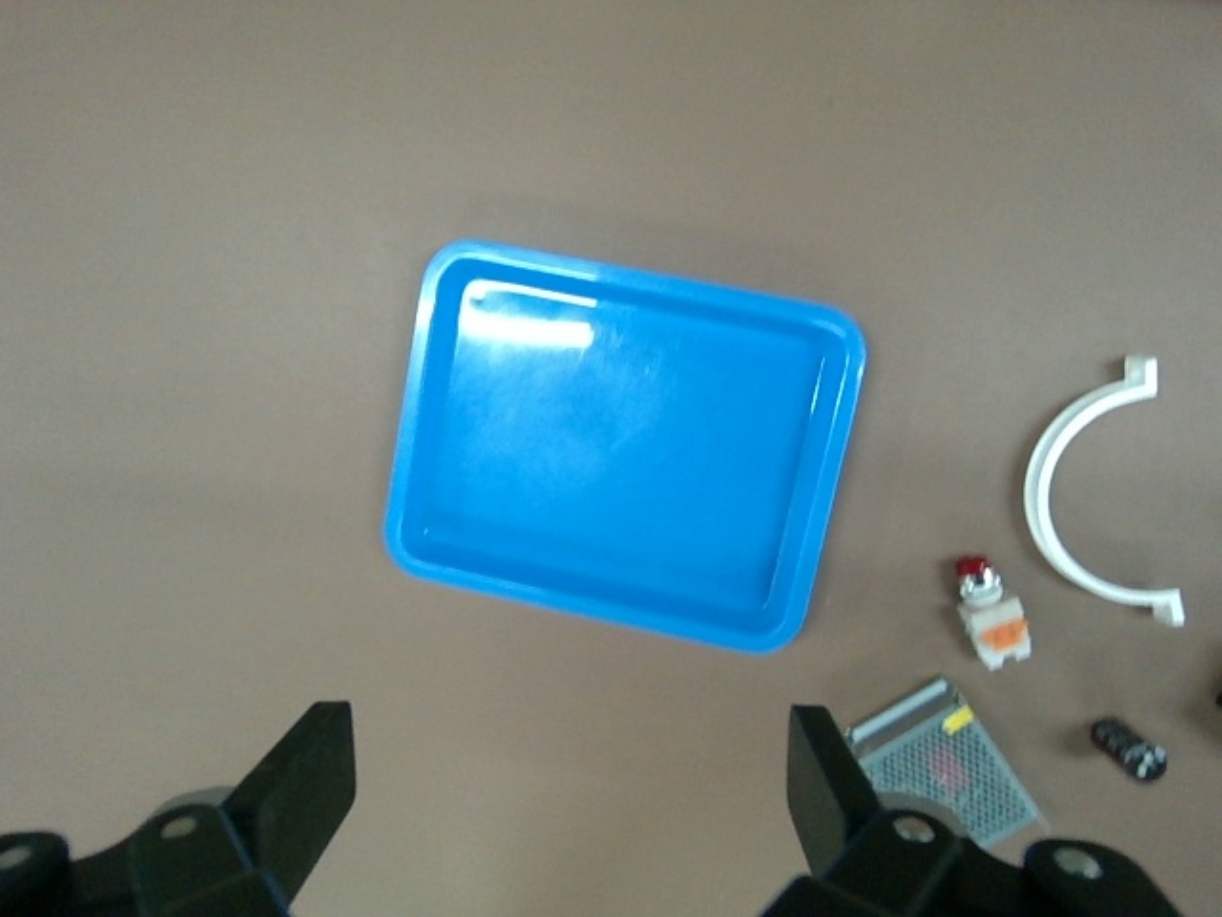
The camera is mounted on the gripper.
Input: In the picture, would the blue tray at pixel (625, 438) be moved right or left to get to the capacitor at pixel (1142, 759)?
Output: right
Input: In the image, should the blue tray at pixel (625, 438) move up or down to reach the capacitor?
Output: down
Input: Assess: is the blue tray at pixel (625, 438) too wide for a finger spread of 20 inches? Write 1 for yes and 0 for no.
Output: 0
